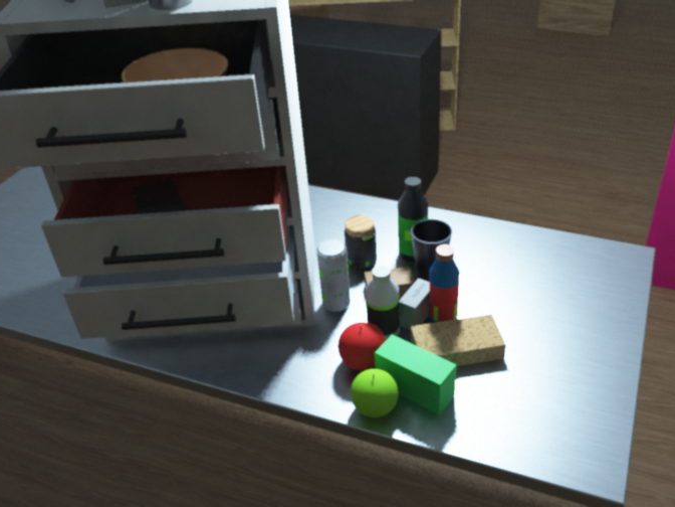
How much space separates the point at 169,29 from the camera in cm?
104.6

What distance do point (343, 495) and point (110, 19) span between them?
1.298 meters

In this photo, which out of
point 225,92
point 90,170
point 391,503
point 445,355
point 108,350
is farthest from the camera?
point 391,503

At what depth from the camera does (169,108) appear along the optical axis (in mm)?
845

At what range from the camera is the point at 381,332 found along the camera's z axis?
3.940ft

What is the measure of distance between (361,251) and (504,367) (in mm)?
363

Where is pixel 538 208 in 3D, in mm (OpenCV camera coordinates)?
(775, -172, 2742)

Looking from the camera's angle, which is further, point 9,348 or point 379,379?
point 9,348

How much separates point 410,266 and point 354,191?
150.9 centimetres

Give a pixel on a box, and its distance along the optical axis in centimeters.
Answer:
(461,339), 121.3 centimeters

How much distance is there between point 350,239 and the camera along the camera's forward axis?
1388 mm

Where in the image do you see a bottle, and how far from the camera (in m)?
(444, 286), 1.223 m

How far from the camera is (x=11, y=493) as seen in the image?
190.9 cm

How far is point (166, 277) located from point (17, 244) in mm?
515

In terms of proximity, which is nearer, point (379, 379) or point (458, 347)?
point (379, 379)

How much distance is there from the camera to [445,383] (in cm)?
110.7

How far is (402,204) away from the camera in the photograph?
4.501 ft

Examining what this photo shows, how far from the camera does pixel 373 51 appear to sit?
250.5 cm

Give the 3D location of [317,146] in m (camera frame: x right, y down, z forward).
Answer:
(-0.076, -0.421, 2.846)

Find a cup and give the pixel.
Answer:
(428, 249)
